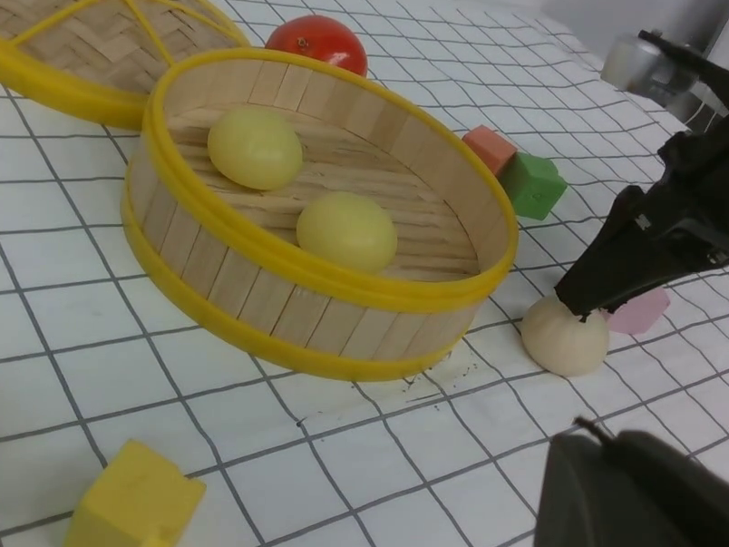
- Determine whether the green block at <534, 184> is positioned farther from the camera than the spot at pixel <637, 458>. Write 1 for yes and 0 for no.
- 1
